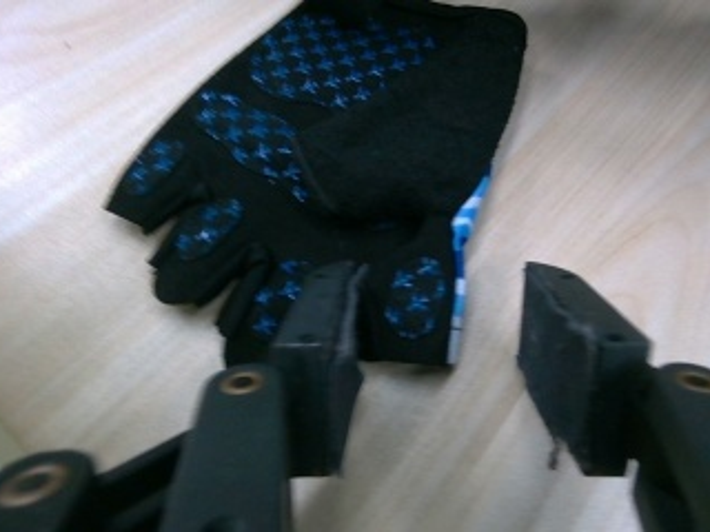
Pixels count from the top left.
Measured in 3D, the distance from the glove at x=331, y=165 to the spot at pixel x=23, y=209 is 7.9 centimeters.
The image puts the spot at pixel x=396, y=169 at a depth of 11.8 centimeters.
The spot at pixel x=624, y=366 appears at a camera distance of 6.3 centimeters.
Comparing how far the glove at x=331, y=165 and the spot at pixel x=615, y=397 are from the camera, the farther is the glove at x=331, y=165.
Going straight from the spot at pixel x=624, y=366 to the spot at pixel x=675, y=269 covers 7.2 centimeters.
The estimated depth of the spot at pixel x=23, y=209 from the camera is 13.0 centimeters.
